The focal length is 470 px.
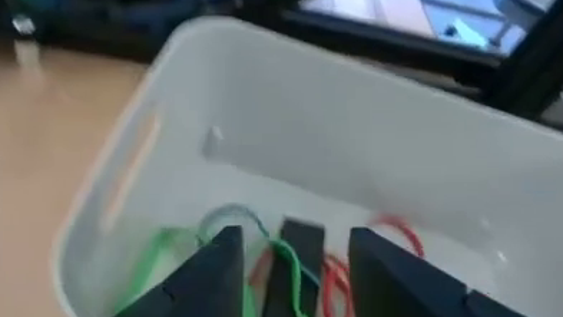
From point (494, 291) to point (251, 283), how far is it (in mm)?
128

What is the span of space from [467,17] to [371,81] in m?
2.04

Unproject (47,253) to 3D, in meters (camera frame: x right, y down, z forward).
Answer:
(-0.100, 0.040, 0.188)

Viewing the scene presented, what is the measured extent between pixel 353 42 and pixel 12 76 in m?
0.23

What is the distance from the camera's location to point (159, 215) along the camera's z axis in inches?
8.42

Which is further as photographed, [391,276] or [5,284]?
[5,284]

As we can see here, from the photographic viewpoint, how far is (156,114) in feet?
0.57

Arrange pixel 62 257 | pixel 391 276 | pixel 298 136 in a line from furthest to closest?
pixel 298 136 > pixel 62 257 > pixel 391 276

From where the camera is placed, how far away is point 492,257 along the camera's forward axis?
0.822 ft

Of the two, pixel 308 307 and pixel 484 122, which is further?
pixel 484 122

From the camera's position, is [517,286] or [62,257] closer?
[62,257]

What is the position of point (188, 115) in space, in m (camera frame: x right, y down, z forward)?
(-0.043, -0.020, 0.211)

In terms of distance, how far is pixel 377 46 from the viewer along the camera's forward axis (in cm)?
34.7

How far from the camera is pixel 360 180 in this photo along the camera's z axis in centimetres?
24.3

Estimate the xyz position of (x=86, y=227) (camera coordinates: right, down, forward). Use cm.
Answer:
(-5.4, 1.9, 12.4)

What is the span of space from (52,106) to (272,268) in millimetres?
147

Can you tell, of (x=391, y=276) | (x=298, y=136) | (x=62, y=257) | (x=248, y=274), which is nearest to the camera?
(x=391, y=276)

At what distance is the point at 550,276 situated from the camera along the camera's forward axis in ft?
0.72

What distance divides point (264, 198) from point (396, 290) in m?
0.16

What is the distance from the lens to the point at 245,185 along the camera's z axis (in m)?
0.24

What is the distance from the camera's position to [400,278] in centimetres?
7.8

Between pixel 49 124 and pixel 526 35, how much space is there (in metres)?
0.29

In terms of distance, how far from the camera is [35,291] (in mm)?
176
